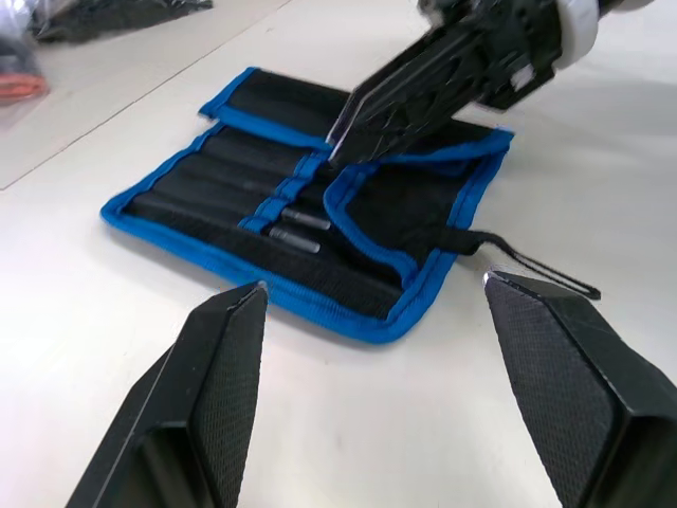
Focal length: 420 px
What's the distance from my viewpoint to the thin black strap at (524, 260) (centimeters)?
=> about 18.0 cm
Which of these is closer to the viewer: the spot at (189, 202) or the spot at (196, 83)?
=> the spot at (189, 202)
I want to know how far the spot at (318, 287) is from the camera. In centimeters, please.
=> about 17.0 cm
